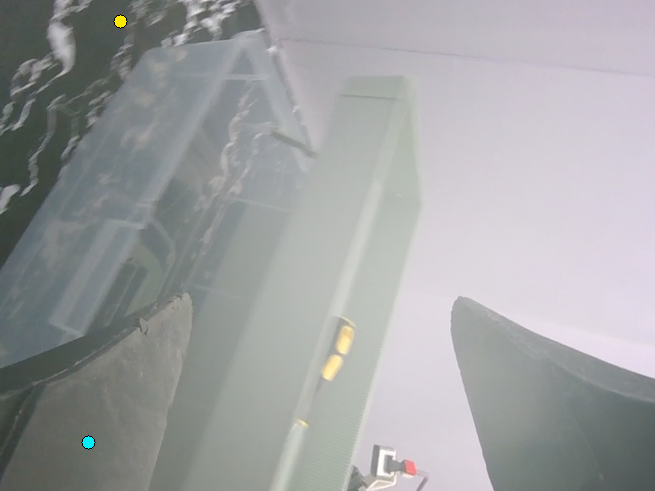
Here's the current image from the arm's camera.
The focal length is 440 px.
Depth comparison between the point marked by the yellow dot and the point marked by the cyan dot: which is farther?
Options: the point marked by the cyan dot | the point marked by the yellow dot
the point marked by the yellow dot
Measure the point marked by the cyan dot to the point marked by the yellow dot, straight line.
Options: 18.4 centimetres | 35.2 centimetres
35.2 centimetres
